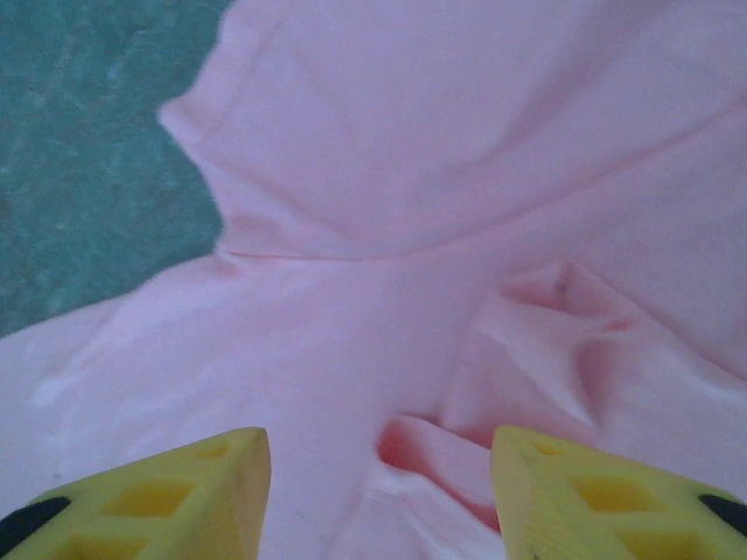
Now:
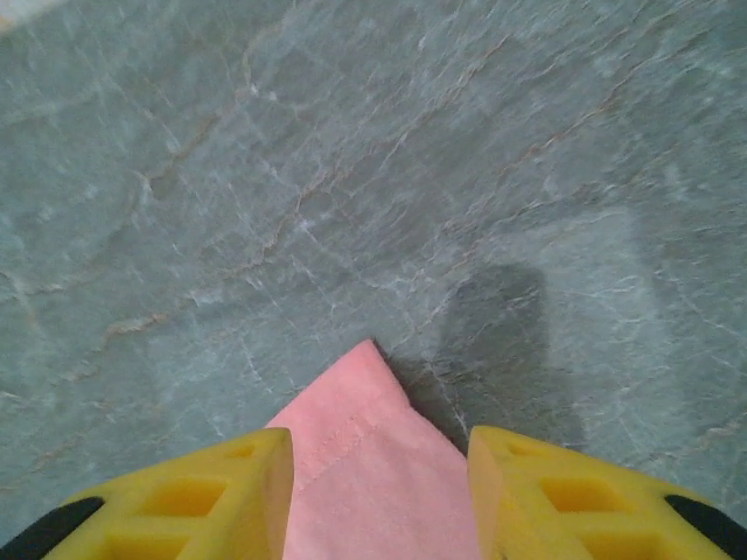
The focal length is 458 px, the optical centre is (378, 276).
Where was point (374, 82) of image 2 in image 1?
out of view
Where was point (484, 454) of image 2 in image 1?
on the gripper
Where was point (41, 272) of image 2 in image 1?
out of view
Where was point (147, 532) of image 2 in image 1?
on the gripper
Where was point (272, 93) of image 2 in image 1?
out of view
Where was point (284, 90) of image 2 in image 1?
out of view
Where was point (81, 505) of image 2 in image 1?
on the gripper
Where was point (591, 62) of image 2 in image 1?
out of view
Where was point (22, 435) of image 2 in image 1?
[157, 59]
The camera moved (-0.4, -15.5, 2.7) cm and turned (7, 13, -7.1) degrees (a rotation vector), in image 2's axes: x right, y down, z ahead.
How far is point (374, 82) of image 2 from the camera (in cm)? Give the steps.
Same point in image 1: out of view, so can't triangulate
Depth ≈ 14.8 cm
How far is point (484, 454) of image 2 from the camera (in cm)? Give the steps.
Same point in image 1: it moves with the camera, so can't triangulate
Depth ≈ 8.1 cm
